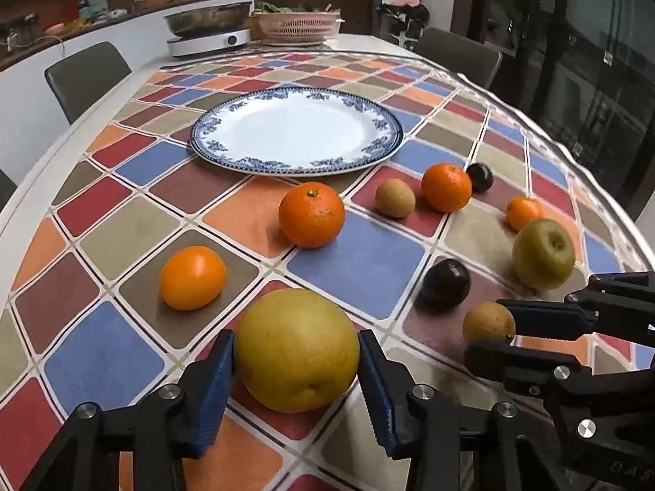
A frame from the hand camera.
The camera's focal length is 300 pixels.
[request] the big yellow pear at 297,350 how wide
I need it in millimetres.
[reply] 46 mm
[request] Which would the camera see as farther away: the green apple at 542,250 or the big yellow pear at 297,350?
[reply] the green apple
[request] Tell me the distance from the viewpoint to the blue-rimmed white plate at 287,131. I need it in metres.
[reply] 0.282 m
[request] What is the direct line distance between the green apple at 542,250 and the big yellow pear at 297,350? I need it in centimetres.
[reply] 15.9 cm
